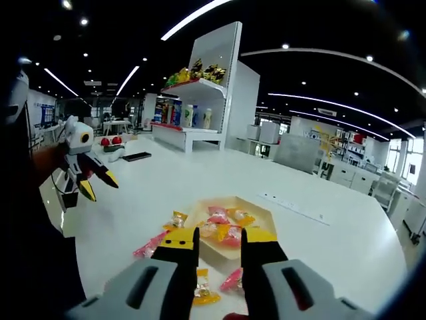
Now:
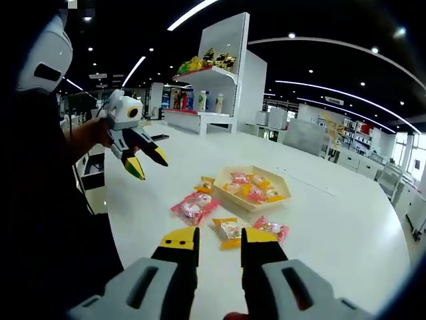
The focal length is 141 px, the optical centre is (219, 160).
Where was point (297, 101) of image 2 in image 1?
[289, 113]
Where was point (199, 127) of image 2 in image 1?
[184, 144]
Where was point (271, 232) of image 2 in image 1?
hidden
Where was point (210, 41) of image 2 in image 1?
[203, 52]
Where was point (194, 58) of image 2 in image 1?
[183, 69]
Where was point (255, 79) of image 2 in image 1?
[247, 91]
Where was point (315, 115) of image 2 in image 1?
[308, 127]
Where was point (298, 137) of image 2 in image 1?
[290, 152]
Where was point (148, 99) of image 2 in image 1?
[141, 110]
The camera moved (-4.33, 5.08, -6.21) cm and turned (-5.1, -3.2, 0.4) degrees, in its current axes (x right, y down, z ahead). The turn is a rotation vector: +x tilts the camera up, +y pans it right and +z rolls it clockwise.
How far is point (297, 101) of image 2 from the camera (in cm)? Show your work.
Match in image 1: (289, 113)
Lens distortion: too large to triangulate
Depth ≈ 559.3 cm
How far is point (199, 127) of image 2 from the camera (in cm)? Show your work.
Match in image 1: (184, 144)
Lens distortion: small
Without the rotation = (184, 144) rotated by (5.1, 3.2, -0.4) degrees = (192, 132)
Disparity in x = 192 − 199 = -7 px, too small to triangulate
Depth ≈ 101.3 cm
